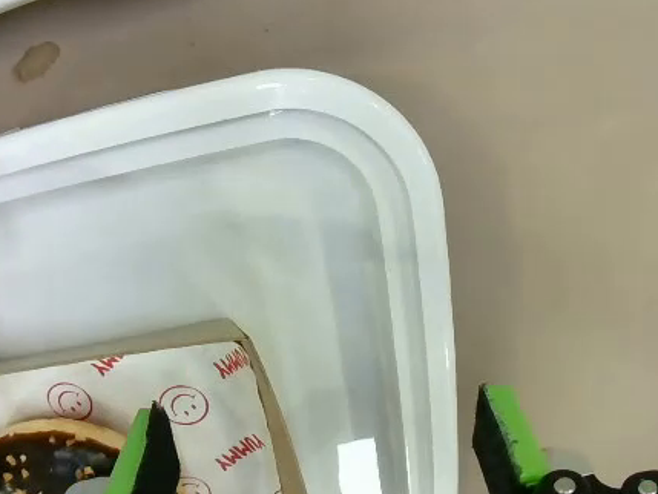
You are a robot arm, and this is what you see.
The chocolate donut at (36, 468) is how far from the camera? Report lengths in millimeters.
168 millimeters

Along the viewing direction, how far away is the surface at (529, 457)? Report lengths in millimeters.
107 millimeters

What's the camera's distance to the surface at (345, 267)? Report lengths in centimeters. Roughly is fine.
18 centimeters

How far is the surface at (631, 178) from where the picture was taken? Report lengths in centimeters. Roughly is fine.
19 centimeters

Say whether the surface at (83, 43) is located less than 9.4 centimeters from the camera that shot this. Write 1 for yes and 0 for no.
0

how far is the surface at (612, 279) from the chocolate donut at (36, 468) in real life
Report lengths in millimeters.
231 millimeters

